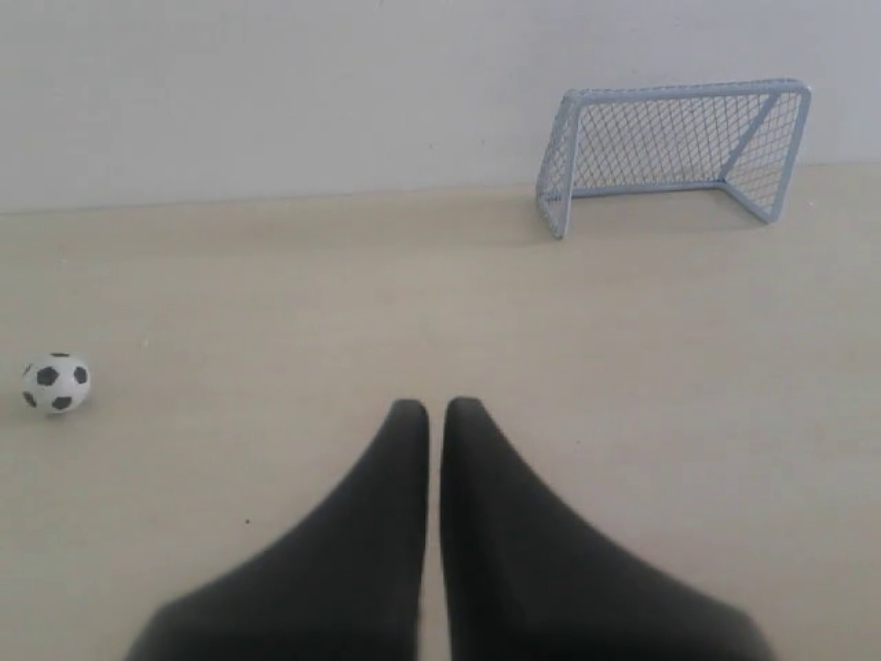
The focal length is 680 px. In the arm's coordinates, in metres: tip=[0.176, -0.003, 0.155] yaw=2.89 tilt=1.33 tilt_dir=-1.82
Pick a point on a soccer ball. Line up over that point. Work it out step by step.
Soccer ball: at (55, 384)
Where the gripper would land: below the picture
Gap right in the picture: about -0.232 m
Gap up in the picture: about 0.226 m
Picture right, in the arm's axes = (cos(yaw), sin(yaw)) = (cos(2.89), sin(2.89)) = (-0.969, 0.249)
Picture up, in the arm's axes = (-sin(yaw), cos(yaw)) = (-0.249, -0.969)
Move = gap right * picture right + gap up * picture up = -0.232 * (-0.969, 0.249) + 0.226 * (-0.249, -0.969) = (0.169, -0.277) m
Goal = tip + move = (0.176, -0.003) + (0.169, -0.277) = (0.345, -0.280) m
Distance to move = sqrt(0.169^2 + (-0.277)^2) = 0.324 m
Lined up to begin with (within 0.02 m)? 0.324 >= 0.02, so no
